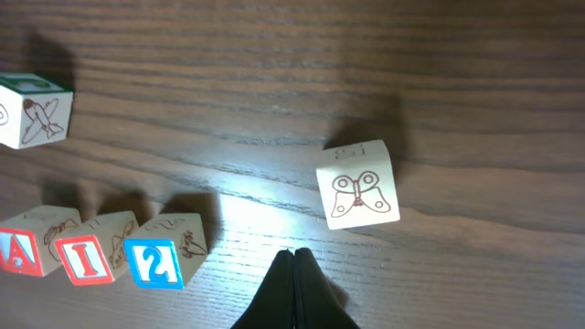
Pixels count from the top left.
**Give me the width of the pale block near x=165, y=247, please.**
That'd be about 43 millimetres.

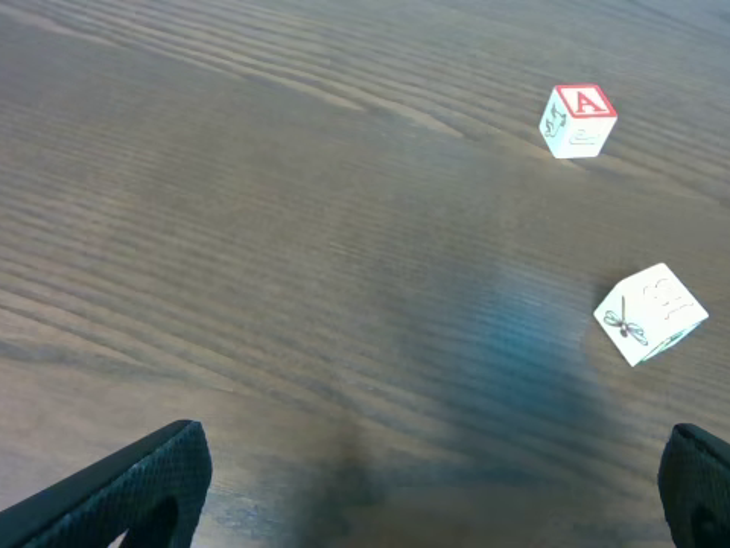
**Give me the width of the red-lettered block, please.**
That'd be about 42 millimetres.

